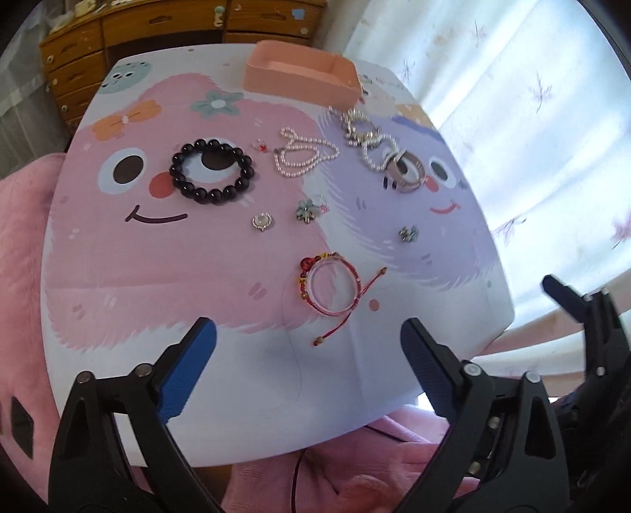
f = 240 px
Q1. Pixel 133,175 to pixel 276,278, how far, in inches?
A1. about 8.0 inches

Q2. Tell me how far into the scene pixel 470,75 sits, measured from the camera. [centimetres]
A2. about 31.2 centimetres

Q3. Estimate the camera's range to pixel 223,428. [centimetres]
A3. about 16.0 centimetres

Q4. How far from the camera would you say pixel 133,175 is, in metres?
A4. about 0.214 metres

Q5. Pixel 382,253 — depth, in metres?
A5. about 0.268 metres

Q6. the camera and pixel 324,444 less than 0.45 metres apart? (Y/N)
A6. Y

